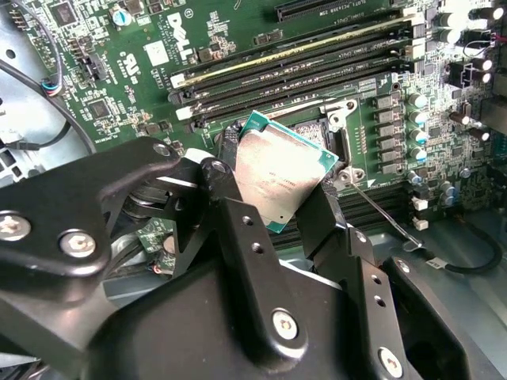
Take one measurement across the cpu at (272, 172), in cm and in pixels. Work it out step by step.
Physical size ≈ 4.0 cm
Edges: (236, 150), (307, 195)
Apparent size = √((307 − 236)² + (195 − 150)²) = 84 px
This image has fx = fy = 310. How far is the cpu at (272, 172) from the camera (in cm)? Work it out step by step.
Depth = focal length × physical size / apparent size = 310 × 4.0 / 84 = 14.8 cm
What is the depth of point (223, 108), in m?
0.213
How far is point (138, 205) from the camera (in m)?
0.106
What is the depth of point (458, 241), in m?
0.244
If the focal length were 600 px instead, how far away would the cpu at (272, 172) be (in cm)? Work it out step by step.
Depth = focal length × physical size / apparent size = 600 × 4.0 / 84 = 28.6 cm
